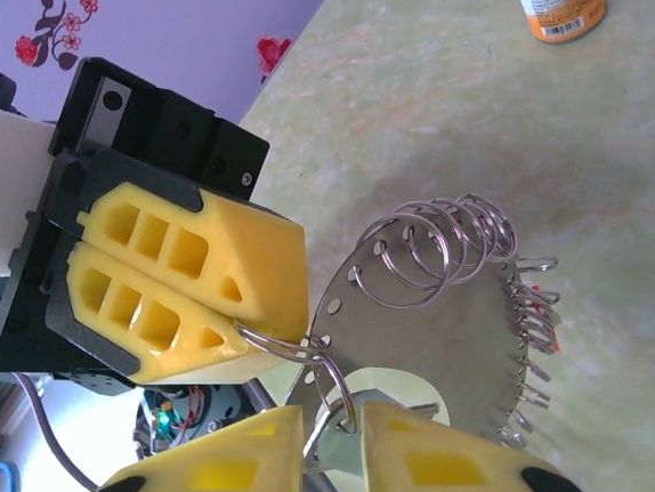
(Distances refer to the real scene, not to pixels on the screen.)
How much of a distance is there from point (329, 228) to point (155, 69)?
381 mm

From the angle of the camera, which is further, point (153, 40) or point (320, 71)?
point (153, 40)

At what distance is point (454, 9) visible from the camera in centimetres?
43.9

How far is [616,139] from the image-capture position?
0.29m

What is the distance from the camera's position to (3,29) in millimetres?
506

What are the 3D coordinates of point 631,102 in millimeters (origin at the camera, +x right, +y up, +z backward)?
(203, 96, -296)

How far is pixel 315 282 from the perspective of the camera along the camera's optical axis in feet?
1.33

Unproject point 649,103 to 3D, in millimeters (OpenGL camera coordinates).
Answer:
(210, 93, -288)

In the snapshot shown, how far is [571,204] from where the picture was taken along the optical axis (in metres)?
0.29

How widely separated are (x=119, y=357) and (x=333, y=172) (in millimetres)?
361

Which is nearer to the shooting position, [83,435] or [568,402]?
[568,402]

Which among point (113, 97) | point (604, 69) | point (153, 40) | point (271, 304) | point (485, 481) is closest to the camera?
point (485, 481)

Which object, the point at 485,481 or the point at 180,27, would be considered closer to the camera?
the point at 485,481

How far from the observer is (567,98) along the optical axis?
1.068ft

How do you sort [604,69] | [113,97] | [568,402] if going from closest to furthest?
[113,97], [568,402], [604,69]

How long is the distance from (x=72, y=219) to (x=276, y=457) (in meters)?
0.09

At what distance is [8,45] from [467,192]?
54.6 cm

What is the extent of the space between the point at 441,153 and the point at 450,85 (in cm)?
7.3

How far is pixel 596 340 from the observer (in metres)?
0.25

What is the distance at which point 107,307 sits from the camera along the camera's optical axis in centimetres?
11.4

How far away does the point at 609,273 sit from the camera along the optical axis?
26.3 cm

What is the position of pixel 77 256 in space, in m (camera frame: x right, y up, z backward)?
(-0.068, -0.003, -0.120)

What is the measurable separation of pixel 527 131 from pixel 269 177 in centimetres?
28.5
